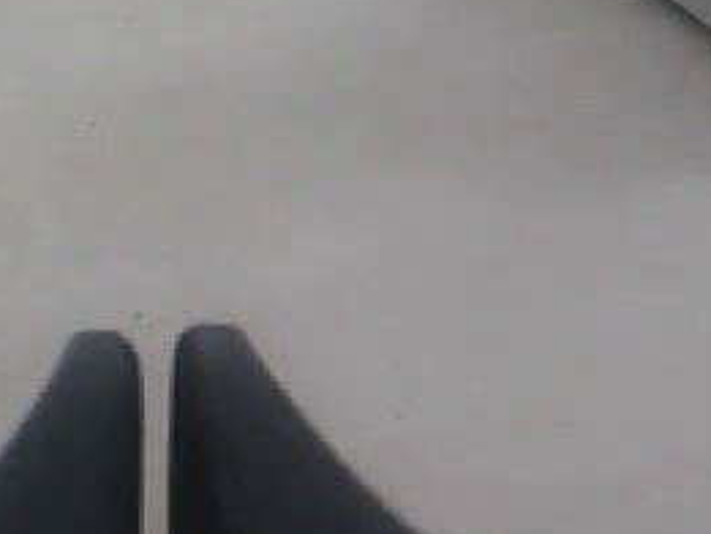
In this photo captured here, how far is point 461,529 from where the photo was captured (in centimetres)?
33.9

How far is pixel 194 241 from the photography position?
1.333 feet

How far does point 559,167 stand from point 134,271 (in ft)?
0.500

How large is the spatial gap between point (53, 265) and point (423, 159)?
0.134m

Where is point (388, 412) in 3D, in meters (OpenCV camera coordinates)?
(0.008, 0.039, 0.364)

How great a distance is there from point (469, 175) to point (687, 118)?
9.0cm

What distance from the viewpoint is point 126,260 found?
0.396m

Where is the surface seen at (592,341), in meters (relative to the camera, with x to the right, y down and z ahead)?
(0.066, 0.020, 0.395)

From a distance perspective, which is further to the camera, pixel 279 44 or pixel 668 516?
pixel 279 44

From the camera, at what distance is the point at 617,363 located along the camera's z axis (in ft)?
1.279

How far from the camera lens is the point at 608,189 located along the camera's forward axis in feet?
1.480

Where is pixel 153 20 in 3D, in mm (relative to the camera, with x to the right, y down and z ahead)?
(-78, -96, 504)

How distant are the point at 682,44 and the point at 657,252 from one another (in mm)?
131

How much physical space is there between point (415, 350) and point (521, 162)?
0.103 metres

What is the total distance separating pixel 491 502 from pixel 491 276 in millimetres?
85

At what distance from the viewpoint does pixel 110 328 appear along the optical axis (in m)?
0.375

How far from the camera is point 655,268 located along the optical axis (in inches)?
16.66

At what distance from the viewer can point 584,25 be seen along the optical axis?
531 millimetres

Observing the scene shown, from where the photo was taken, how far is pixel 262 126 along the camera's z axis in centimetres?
45.7

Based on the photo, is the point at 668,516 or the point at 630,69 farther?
the point at 630,69
